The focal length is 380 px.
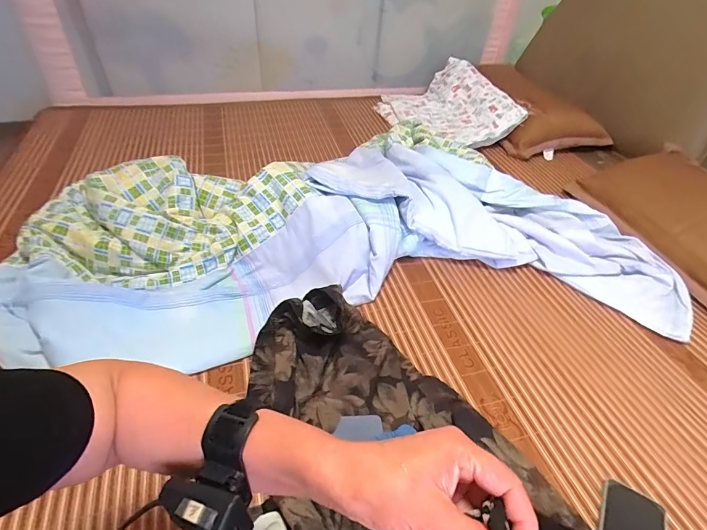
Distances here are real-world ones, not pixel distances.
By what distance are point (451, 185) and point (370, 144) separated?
14.49 inches

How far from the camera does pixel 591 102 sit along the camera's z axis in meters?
1.577

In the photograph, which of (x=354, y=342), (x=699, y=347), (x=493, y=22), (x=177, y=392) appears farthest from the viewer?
(x=493, y=22)

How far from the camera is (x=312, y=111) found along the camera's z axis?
1495 mm

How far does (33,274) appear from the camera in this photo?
710 mm

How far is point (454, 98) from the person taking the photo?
1480mm

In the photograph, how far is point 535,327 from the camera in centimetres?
80.3

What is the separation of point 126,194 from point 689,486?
46.49 inches

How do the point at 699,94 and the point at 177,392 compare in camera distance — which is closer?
the point at 177,392

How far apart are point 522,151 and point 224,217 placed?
1.029 meters

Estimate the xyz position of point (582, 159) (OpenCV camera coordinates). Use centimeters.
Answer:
(82.0, -37.7, 136.4)

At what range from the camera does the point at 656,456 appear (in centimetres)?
59.9

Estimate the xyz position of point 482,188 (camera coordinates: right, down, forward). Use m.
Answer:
(0.348, -0.206, 1.028)

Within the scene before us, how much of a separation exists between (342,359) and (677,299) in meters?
0.779

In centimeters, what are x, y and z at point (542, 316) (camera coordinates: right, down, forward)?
(41.0, 11.2, 82.5)

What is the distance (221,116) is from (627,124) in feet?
5.368

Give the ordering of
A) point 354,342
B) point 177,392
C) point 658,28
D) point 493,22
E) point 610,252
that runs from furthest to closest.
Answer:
point 493,22 → point 658,28 → point 610,252 → point 354,342 → point 177,392

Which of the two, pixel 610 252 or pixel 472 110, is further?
pixel 472 110

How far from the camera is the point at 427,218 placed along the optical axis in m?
0.905

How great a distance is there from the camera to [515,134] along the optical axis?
1.329 meters

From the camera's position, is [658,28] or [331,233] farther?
[658,28]

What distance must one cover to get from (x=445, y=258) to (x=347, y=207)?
274 millimetres

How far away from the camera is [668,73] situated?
4.754 feet
